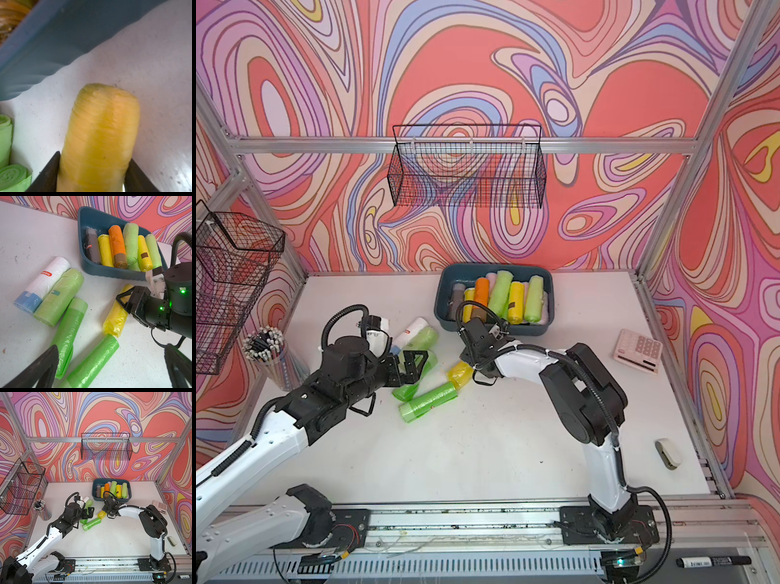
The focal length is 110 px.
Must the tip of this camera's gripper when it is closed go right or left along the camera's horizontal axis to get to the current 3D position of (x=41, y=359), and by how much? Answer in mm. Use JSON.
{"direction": "left", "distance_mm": 51}

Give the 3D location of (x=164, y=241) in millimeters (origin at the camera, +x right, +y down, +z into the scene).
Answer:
(457, -319, 660)

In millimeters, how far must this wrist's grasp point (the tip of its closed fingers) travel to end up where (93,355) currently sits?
154

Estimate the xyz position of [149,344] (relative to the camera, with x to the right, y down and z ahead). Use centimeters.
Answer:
(16.8, 15.2, 31.7)

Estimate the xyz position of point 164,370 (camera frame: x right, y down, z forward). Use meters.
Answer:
(0.202, 0.218, 0.296)

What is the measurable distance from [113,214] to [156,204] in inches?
8.15

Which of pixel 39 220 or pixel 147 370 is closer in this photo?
pixel 147 370

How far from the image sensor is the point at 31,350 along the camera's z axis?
0.237 m

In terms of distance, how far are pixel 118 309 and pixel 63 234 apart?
309 mm

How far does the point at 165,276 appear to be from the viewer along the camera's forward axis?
16.2cm

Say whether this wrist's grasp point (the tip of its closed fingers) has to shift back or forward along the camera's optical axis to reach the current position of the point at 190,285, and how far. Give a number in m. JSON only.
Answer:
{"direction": "forward", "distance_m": 0.034}

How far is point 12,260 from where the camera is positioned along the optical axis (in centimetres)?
30.3

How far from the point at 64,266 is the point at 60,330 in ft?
0.495

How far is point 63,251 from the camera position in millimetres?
363

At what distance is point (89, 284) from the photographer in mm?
341

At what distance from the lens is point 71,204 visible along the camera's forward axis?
0.431 metres

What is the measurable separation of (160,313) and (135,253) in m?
0.220

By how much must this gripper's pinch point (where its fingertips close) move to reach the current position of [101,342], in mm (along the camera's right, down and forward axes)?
(0, 59, 150)

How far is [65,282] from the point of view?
267mm

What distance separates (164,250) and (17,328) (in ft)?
2.434

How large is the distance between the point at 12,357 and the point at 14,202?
1.498ft

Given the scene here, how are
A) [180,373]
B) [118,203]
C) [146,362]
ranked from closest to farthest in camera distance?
[180,373] → [146,362] → [118,203]

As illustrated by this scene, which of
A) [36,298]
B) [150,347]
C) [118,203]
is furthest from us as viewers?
[118,203]

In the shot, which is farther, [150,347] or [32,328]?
[150,347]

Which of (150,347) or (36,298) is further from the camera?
(150,347)

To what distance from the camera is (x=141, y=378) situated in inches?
10.66

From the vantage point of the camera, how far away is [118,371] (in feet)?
0.863
